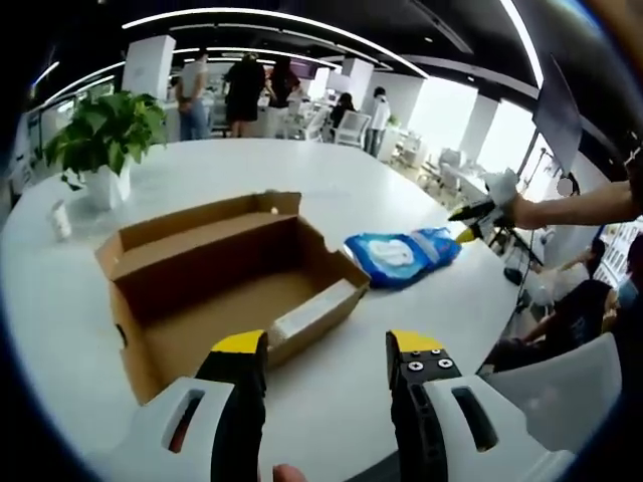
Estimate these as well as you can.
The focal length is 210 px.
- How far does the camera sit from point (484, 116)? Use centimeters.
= 325.2
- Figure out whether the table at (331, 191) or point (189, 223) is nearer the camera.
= point (189, 223)
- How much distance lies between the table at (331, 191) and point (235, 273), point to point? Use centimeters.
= 41.2
